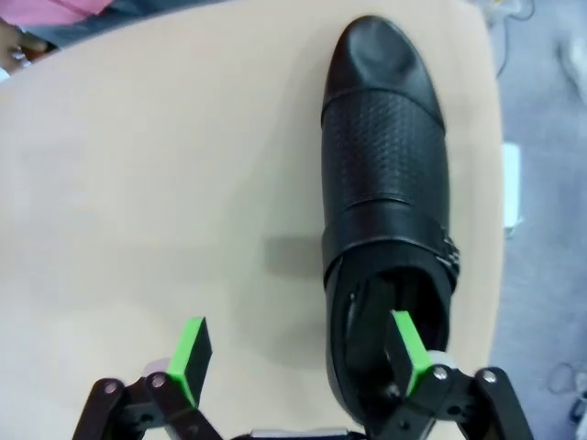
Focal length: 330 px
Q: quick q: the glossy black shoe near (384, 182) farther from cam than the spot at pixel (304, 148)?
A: No.
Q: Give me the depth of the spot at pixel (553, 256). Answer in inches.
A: 41.9 in.
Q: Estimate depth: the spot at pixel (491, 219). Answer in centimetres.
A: 23.0 cm.
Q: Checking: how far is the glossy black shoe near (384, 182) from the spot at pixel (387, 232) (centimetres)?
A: 3.2 cm.
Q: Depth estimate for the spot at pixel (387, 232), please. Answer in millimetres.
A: 150 mm.
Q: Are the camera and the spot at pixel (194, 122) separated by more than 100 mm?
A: Yes.
